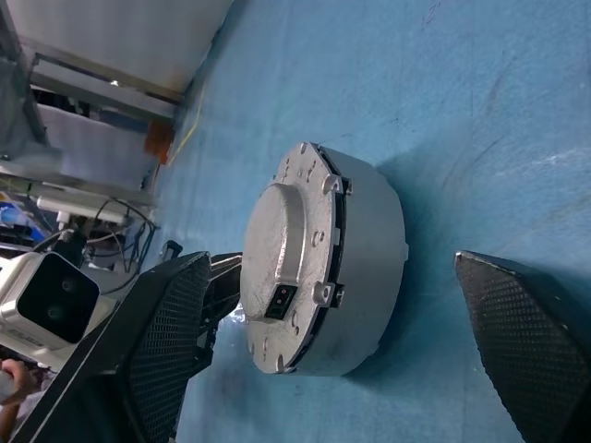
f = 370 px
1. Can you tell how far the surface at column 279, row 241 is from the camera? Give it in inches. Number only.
4.6
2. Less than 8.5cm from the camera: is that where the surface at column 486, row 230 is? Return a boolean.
False
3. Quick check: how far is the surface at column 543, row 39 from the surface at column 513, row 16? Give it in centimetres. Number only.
1.7
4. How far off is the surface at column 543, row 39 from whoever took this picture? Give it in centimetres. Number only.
10.8
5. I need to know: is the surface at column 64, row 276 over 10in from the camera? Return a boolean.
False
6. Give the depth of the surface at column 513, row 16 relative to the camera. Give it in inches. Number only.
4.7
